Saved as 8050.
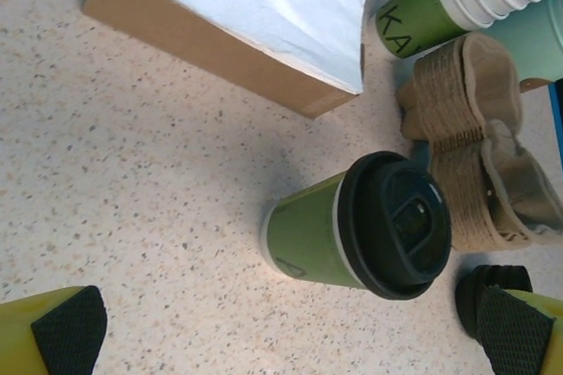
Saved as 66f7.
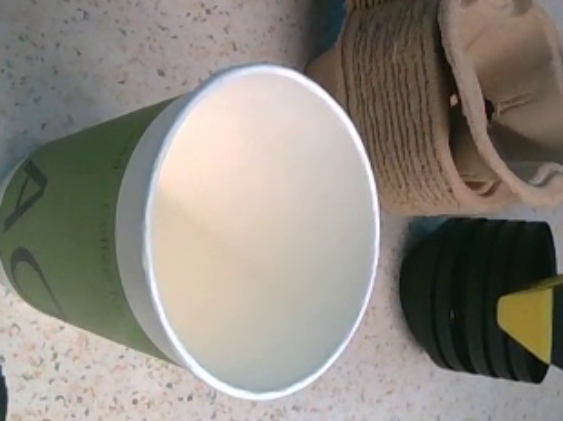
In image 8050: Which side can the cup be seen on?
right
